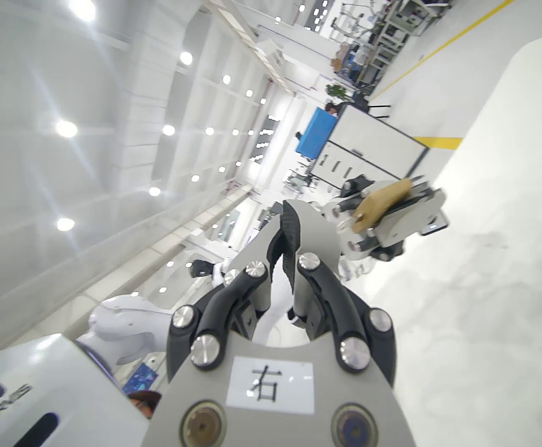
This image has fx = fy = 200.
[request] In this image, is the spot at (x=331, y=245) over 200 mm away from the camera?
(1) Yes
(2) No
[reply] 2
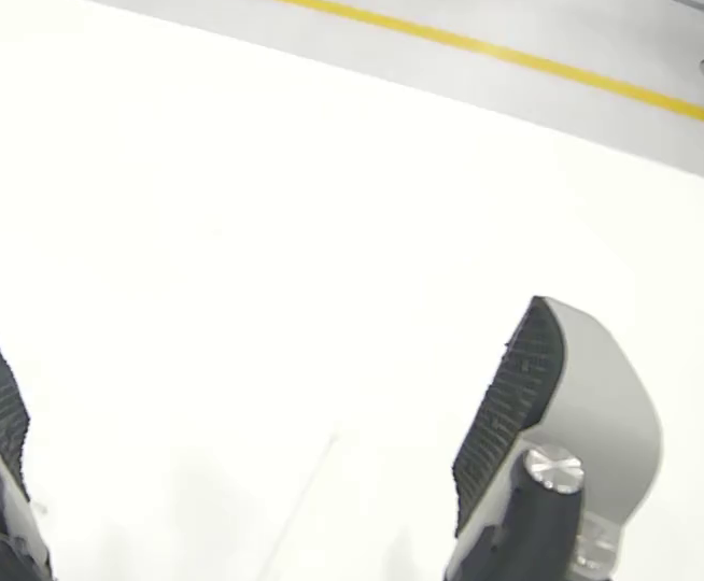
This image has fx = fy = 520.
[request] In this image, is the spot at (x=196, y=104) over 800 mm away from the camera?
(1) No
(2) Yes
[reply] 1
